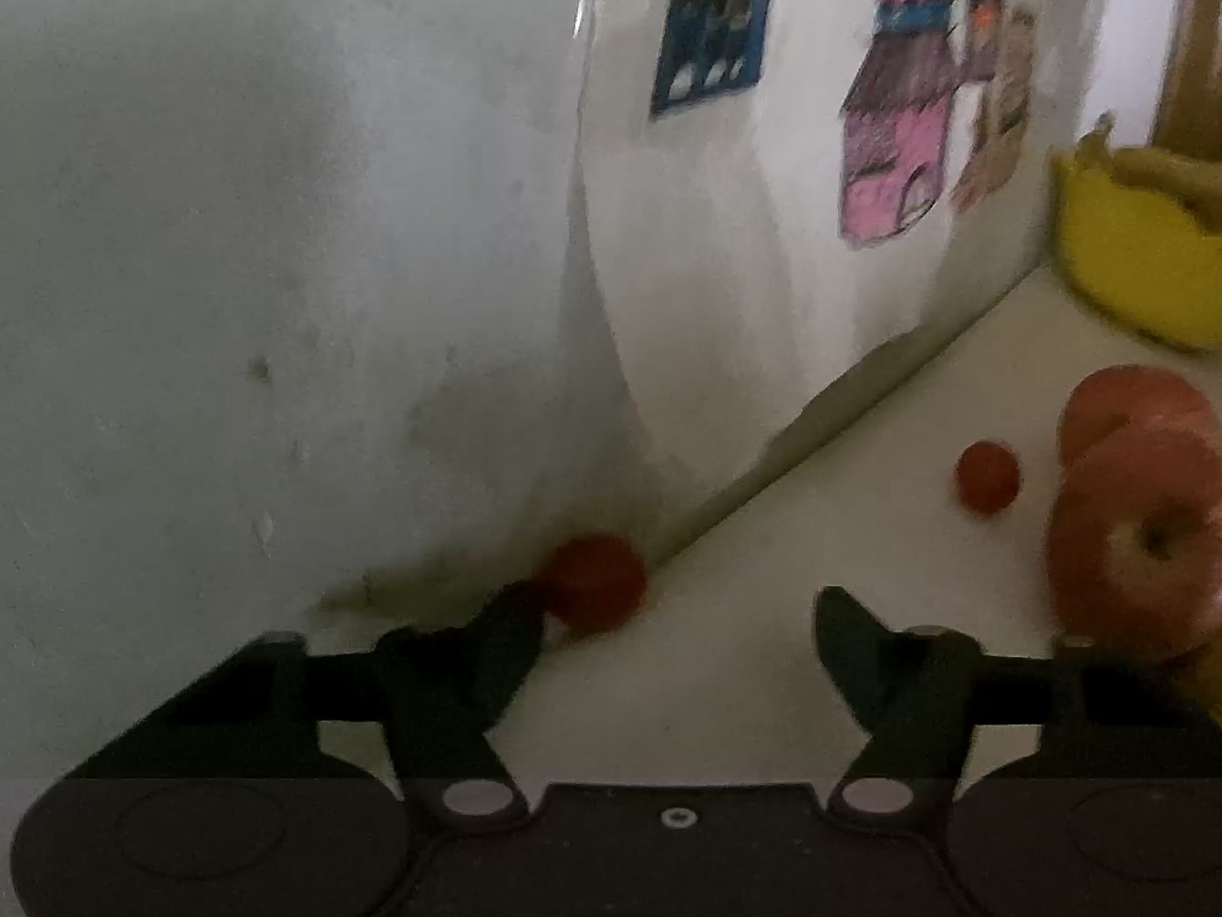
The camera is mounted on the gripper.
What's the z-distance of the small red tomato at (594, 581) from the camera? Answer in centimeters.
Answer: Approx. 15.9 centimeters.
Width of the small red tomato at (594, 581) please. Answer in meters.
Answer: Approx. 0.026 meters.
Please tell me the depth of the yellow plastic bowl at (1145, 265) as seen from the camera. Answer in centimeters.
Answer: Approx. 37.3 centimeters.
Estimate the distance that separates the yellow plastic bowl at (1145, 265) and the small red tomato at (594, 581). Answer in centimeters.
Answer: Approx. 42.7 centimeters.
